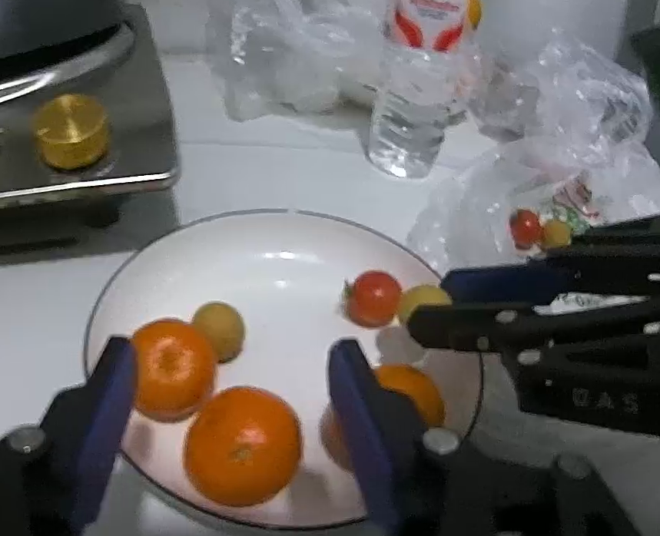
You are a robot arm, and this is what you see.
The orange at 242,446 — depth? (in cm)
14.3 cm
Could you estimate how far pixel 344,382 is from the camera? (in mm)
107 mm
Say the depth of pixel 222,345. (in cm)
20.0 cm
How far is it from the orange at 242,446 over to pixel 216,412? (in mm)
17 mm
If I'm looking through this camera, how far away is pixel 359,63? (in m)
0.379 m
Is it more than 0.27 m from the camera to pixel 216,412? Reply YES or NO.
NO
